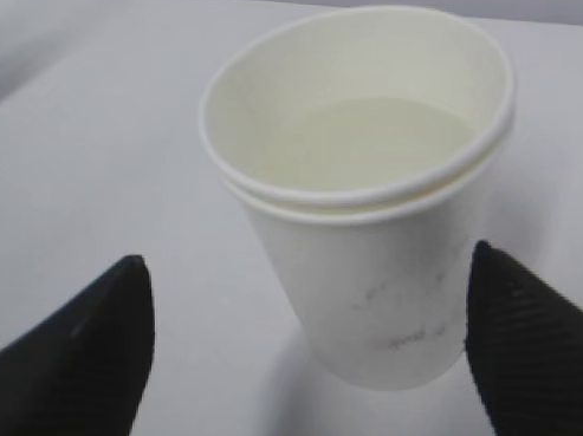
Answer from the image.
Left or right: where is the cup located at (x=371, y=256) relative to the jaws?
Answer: right
